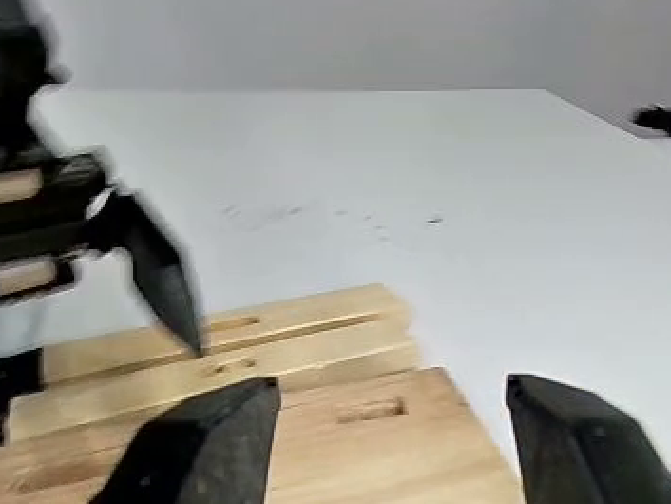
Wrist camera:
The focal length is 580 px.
Please verify whether the lens is less than 70cm from the spot at pixel (318, 259).
yes
For the spot at pixel (460, 282) and the spot at pixel (329, 407), which is farther from the camera?
spot at pixel (460, 282)
Depth to the spot at pixel (257, 387), please. [centimetres] Number only.
9
Am I right that the spot at pixel (618, 493) is closer to the camera than the spot at pixel (402, 352), or not?
yes
What is the depth value of the spot at pixel (202, 377) (centimetres)? Number only.
30
